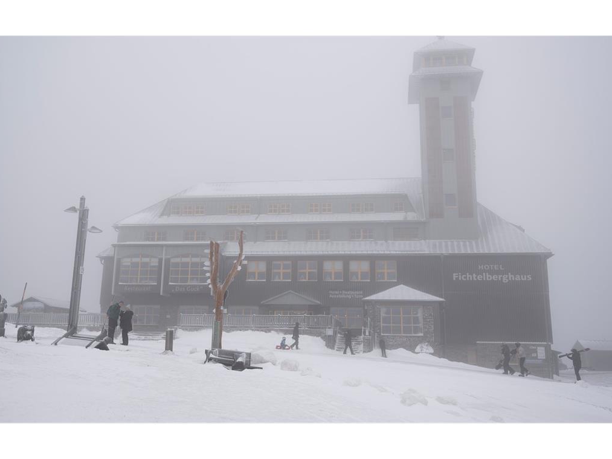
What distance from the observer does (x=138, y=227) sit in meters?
43.7

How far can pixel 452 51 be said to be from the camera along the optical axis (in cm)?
4430

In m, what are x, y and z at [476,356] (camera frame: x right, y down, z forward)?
(11.18, 8.32, 36.23)

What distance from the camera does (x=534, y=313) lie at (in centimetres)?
3655

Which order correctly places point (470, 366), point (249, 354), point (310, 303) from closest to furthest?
point (249, 354), point (470, 366), point (310, 303)

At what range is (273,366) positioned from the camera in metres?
18.2

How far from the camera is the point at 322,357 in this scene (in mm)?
24697

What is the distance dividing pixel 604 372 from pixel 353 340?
33.1 meters

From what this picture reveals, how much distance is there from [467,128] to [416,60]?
7.46 m

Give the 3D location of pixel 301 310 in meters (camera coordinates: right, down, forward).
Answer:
(-0.35, 5.83, 39.53)

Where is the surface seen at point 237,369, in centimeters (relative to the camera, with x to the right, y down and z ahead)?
(-198, 408, 1598)

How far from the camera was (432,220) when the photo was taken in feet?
135

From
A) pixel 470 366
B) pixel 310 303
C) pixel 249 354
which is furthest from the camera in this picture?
pixel 310 303

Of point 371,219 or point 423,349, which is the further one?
point 371,219

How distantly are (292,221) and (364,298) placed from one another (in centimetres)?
866

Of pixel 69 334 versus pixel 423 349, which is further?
pixel 423 349

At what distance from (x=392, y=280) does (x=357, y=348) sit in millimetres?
7964

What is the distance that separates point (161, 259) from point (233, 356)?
82.5 ft

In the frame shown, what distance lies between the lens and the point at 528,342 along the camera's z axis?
36.0 metres

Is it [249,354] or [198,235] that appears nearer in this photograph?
[249,354]

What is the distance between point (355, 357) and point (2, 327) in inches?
594

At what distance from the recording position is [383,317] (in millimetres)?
35027

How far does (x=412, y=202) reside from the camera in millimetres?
43601
